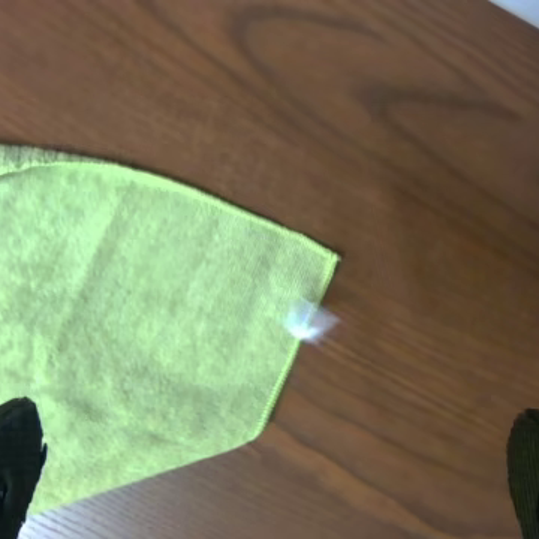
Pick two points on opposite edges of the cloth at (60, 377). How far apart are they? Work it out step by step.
Actual size ≈ 22.0 cm
Edge pixels: (53, 504), (73, 156)
Size in pixels = sqrt((73 - 53)^2 + (504 - 156)^2) = 349 px
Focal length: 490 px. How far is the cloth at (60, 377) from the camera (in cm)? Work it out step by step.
Depth = focal length * actual size / size in pixels = 490 * 22.0 / 349 = 30.9 cm
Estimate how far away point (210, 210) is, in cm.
31.7
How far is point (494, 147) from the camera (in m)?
0.333
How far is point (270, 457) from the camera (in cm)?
30.7
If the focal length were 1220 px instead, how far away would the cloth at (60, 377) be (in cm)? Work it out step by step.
Depth = focal length * actual size / size in pixels = 1220 * 22.0 / 349 = 76.9 cm
